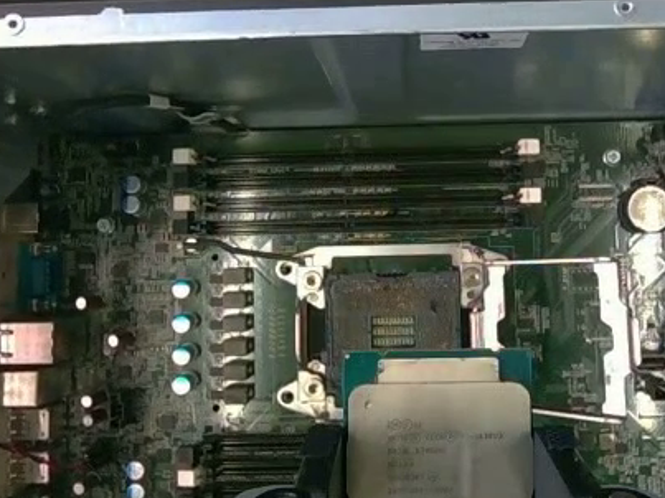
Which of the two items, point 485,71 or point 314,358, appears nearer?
point 485,71

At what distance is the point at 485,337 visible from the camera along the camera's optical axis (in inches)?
10.87

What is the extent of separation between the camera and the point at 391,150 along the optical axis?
28.9cm

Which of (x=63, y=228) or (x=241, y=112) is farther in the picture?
(x=63, y=228)

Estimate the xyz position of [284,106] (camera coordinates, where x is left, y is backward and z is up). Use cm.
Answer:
(1.9, -25.8, 5.6)

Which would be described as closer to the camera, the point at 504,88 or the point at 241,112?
the point at 504,88

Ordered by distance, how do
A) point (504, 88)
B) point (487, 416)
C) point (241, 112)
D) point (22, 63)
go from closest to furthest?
point (487, 416) < point (22, 63) < point (504, 88) < point (241, 112)

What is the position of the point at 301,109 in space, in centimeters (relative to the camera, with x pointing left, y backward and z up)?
(1.2, -26.1, 5.6)

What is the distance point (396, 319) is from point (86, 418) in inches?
5.43

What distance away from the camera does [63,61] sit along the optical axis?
20.6 cm

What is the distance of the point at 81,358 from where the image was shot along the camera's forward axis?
0.999ft

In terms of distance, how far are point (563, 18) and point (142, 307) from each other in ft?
0.743

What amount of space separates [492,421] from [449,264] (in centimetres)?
13.7

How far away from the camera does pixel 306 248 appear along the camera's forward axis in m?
0.294

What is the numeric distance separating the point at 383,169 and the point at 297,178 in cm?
3.8

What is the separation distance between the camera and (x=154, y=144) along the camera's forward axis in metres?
0.303

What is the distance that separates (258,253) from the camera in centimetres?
29.1

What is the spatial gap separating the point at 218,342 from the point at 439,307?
99 millimetres

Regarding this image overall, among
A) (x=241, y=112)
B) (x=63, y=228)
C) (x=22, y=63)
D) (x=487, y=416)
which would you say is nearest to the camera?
(x=487, y=416)

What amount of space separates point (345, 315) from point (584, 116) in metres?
0.137

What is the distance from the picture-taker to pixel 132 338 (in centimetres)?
30.3

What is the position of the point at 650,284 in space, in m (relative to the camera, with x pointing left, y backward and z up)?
(-0.139, -0.276, -0.016)

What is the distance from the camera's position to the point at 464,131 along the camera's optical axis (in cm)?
28.4
